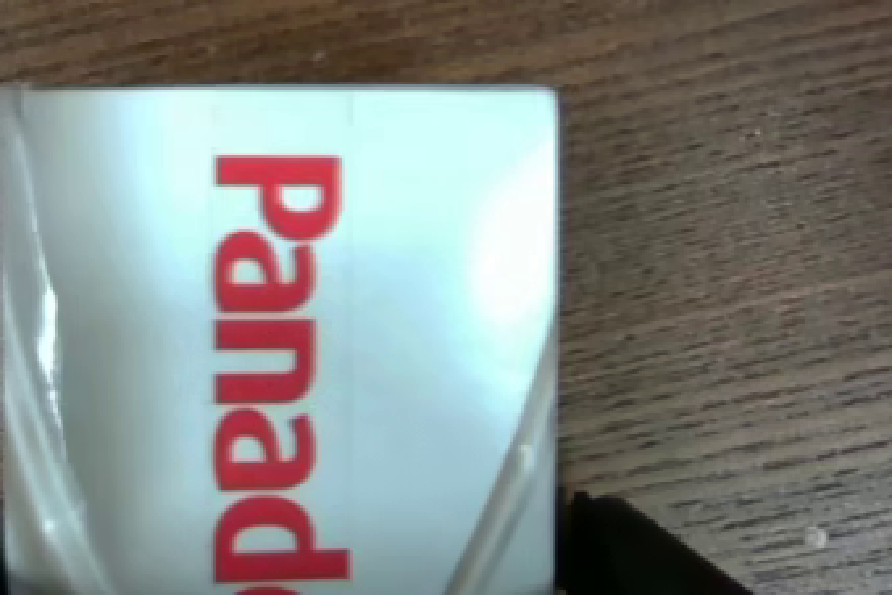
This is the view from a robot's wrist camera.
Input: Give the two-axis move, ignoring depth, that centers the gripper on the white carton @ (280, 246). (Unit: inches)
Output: 0.2 left, then 1.5 up
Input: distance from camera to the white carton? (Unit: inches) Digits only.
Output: 2.8
